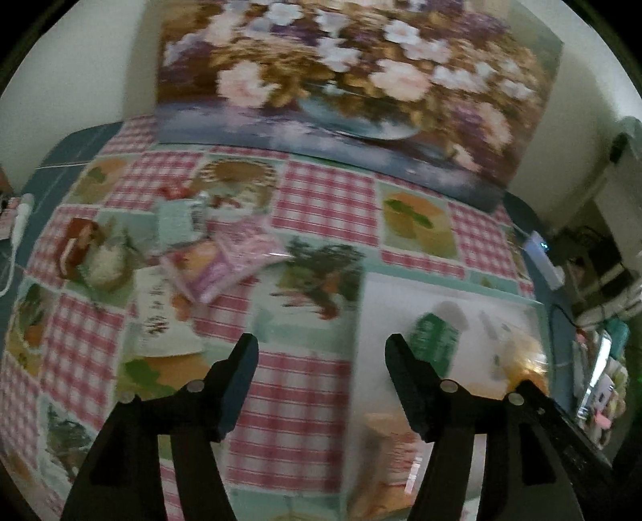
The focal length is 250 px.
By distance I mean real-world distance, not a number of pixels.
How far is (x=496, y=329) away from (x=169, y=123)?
1.786 feet

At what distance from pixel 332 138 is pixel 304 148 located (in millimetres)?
42

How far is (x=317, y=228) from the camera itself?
26.4 cm

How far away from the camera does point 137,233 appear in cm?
22.1

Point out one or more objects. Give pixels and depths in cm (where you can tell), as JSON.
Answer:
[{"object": "brown-and-red wrapper", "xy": [78, 249]}, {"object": "pale mint packet", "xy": [176, 222], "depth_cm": 20.7}]

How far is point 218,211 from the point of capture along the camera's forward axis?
25.2 cm

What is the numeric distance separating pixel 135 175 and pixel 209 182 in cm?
12.9

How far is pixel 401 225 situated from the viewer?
11.48 inches

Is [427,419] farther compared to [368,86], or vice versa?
[368,86]

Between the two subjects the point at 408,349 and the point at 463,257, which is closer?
the point at 408,349

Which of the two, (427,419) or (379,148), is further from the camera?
(379,148)

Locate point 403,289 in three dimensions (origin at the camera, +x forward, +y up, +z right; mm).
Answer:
(240, -14, 84)

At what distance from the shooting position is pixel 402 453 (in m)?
0.134

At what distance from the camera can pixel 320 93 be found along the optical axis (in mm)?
254

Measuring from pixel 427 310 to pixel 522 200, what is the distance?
48.4cm

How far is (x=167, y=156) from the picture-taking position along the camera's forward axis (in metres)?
0.284

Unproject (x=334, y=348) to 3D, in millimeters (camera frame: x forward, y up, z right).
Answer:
(208, -64, 12)

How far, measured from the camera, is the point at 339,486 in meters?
0.150
